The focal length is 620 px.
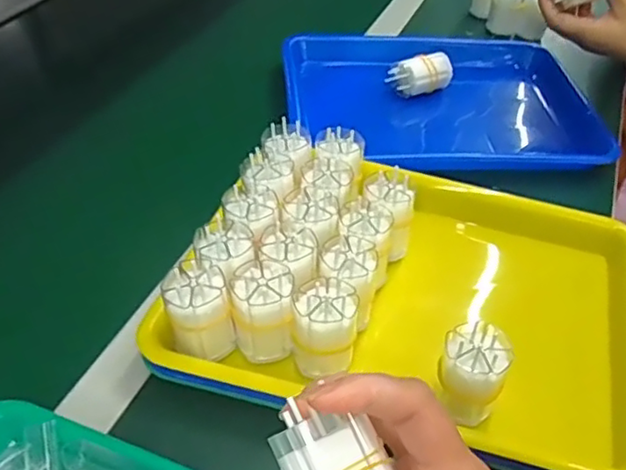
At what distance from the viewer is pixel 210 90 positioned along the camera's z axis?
1.088 metres

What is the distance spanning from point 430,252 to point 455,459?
28.5 centimetres

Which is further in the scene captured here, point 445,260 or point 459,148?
point 459,148

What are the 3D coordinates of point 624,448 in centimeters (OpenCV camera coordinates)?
(19.3, 13.2, 35.9)

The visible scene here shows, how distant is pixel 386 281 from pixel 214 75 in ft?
2.310

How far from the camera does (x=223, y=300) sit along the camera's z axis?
0.393 meters

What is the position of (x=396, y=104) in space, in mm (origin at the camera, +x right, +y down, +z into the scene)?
(97, -148, 718)

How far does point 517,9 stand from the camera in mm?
812

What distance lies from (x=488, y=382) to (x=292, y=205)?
18.5cm

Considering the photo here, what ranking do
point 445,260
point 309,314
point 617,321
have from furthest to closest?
point 445,260 > point 617,321 > point 309,314

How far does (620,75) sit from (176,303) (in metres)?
0.627

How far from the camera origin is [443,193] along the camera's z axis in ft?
1.764

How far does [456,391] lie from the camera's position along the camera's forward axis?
0.362 metres

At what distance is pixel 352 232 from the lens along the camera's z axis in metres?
0.434

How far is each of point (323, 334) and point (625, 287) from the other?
0.809 feet

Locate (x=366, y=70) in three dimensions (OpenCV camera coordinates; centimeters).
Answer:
(6.1, -18.2, 70.7)

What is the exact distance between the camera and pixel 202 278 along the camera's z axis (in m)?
0.392

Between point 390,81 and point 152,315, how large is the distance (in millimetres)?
411

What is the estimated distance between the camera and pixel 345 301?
38.3 centimetres

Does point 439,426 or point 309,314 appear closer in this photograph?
point 439,426

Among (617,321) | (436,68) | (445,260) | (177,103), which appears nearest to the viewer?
(617,321)

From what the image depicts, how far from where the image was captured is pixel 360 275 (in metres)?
0.406

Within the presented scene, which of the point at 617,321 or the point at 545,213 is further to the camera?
the point at 545,213
